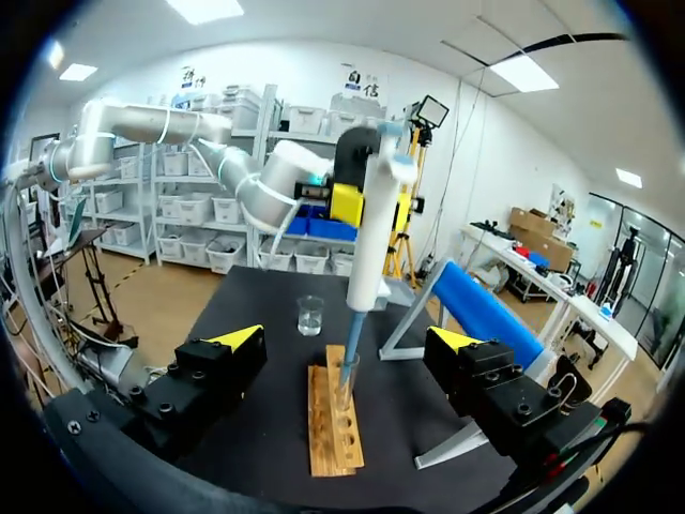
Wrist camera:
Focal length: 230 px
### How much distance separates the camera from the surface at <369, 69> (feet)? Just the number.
6.1

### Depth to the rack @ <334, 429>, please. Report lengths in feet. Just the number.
0.8

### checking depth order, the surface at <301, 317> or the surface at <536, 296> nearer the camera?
surface at <301, 317>

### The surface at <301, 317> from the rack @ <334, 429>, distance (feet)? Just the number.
1.0

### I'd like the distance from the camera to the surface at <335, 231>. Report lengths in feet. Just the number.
6.2

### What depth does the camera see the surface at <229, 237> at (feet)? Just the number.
6.8

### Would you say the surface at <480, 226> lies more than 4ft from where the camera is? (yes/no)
Yes.

